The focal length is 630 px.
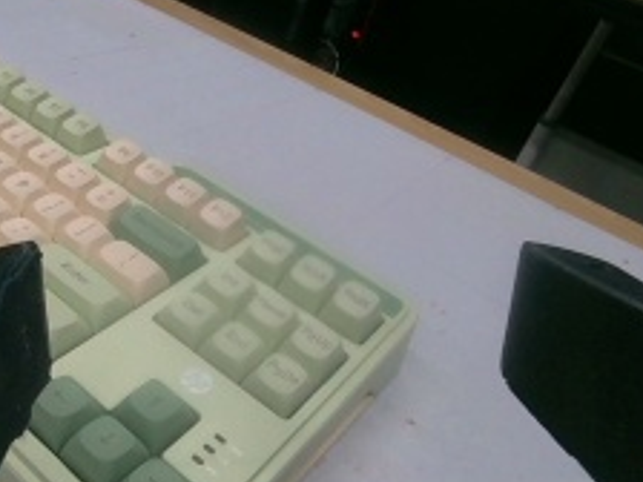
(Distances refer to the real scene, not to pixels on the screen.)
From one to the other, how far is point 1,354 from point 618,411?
3.12 inches

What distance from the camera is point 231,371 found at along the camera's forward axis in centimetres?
19.8

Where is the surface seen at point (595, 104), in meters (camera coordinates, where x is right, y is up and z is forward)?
(0.657, 0.331, 1.647)

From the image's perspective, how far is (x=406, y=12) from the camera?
1954 millimetres

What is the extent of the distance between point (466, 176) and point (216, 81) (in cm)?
19.3

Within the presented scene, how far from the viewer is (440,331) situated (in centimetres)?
30.0

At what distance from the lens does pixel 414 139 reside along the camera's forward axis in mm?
481

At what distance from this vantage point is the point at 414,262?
1.125ft

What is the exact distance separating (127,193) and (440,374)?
0.154 m

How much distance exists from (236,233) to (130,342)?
7.1cm

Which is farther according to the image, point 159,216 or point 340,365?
point 159,216

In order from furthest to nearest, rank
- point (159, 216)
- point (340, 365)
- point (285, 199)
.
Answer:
1. point (285, 199)
2. point (159, 216)
3. point (340, 365)

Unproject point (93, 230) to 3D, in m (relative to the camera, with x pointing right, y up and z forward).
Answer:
(-0.086, 0.004, 0.225)

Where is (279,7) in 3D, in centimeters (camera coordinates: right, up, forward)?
(-12.7, 68.3, 184.4)

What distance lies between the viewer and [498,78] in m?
1.785

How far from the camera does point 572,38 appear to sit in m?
1.629

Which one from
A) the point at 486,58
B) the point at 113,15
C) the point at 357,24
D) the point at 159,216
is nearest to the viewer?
the point at 159,216

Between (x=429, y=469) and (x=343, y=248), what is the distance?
131 mm

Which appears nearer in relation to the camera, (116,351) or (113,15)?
(116,351)

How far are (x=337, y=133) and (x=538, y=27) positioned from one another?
1.425 meters

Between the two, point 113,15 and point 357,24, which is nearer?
point 113,15

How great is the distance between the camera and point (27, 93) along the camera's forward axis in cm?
28.4

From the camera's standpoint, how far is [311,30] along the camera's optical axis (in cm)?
196.9
